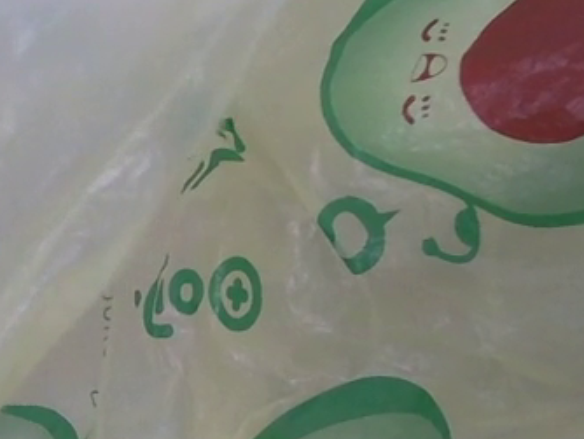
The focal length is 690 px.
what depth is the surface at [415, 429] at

about 166 millimeters

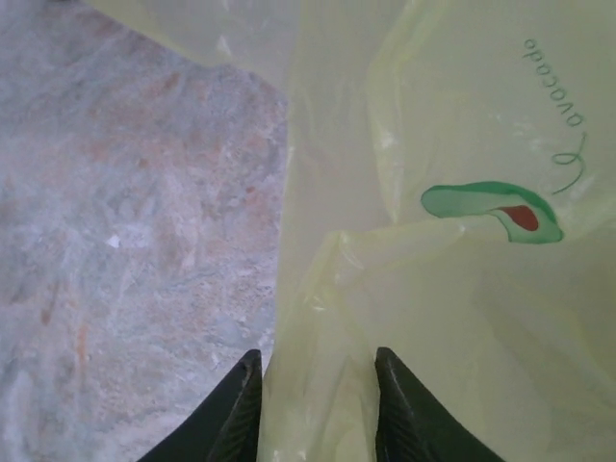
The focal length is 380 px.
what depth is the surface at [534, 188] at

about 156 millimeters

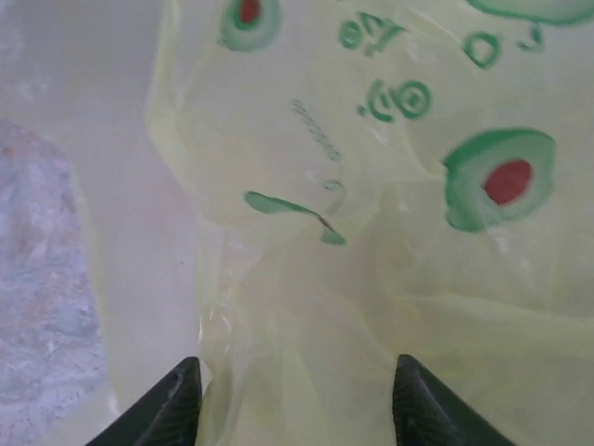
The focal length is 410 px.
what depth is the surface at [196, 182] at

about 233 millimeters

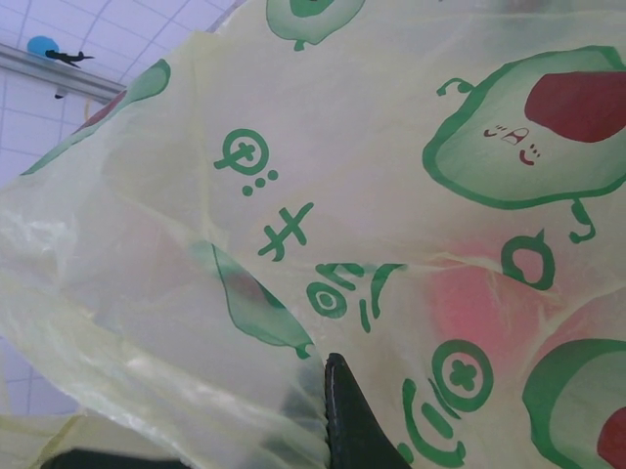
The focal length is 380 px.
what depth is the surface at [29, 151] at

about 658 millimeters

